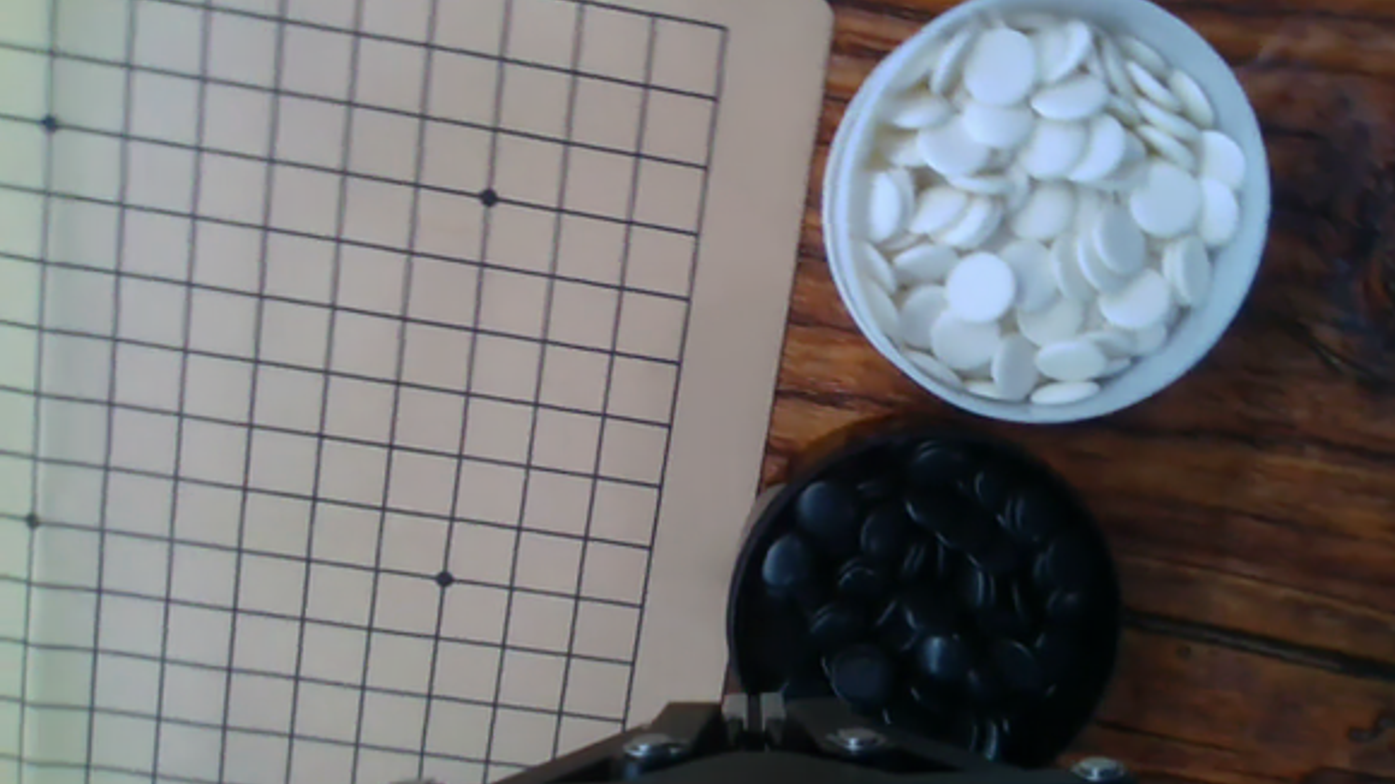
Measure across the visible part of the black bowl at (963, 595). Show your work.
Physical span ~ 12.5 cm
Opposite edges: (751, 531), (1119, 632)
Span in pixels = sqrt((1119 - 751)**2 + (632 - 531)**2) = 382 px
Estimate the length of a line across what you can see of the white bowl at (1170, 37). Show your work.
Physical span ~ 13.2 cm
Opposite edges: (823, 208), (1268, 208)
Span in pixels = 1268 - 823 = 445 px
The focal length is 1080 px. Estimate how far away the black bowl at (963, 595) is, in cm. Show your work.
Depth = focal length * physical span / span in pixels = 1080 * 12.5 / 382 = 35.3 cm
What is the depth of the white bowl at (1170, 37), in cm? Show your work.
Depth = focal length * physical span / span in pixels = 1080 * 13.2 / 445 = 32.0 cm
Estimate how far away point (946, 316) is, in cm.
33.5
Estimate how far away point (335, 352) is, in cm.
37.0
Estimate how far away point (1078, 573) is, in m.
0.349
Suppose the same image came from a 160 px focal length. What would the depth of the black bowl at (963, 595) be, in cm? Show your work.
Depth = focal length * physical span / span in pixels = 160 * 12.5 / 382 = 5.2 cm
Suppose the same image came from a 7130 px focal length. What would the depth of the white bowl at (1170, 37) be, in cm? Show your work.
Depth = focal length * physical span / span in pixels = 7130 * 13.2 / 445 = 211.5 cm
